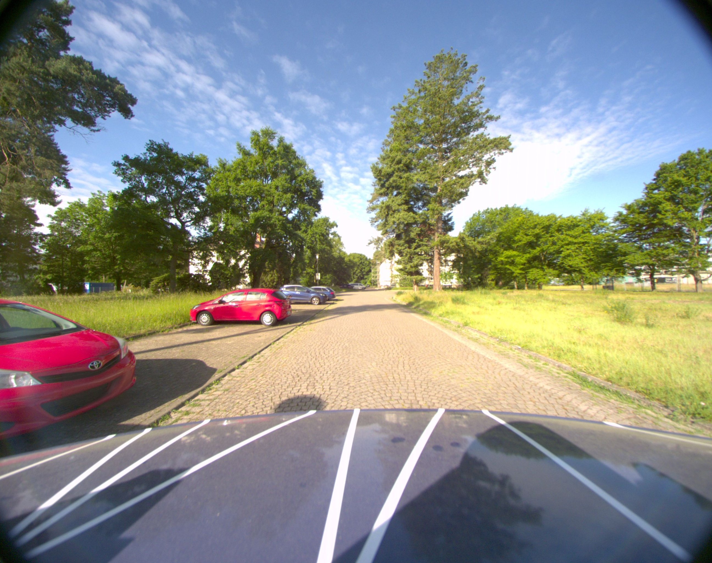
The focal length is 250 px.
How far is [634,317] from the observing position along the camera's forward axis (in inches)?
395

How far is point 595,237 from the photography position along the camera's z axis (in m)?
27.0

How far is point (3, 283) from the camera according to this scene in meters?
33.7

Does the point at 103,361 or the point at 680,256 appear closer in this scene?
the point at 103,361

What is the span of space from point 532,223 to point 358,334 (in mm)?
36078

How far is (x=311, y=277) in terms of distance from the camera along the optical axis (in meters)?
78.8

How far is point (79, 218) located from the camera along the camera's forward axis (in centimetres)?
3725

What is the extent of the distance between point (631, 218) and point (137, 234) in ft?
164

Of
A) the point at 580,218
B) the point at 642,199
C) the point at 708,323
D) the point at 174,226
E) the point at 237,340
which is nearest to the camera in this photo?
the point at 237,340

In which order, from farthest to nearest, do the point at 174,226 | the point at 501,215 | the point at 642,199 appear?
1. the point at 501,215
2. the point at 174,226
3. the point at 642,199

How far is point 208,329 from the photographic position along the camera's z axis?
9843mm

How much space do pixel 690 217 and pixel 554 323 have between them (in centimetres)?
2194

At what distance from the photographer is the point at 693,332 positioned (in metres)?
6.79

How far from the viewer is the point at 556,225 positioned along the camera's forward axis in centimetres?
3140

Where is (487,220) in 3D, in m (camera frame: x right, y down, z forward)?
(29.00, -14.27, 55.93)

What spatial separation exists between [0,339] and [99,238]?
4656 cm

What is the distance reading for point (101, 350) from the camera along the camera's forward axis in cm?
349

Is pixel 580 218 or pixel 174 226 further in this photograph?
pixel 580 218

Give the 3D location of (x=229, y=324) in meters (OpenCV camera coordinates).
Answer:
(-5.64, 1.77, 11.02)

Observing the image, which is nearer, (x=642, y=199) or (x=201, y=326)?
(x=201, y=326)

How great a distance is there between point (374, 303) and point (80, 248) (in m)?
43.8

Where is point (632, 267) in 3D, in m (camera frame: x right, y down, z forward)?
(24.35, -1.52, 22.11)

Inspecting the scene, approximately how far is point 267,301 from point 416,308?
10.0 meters
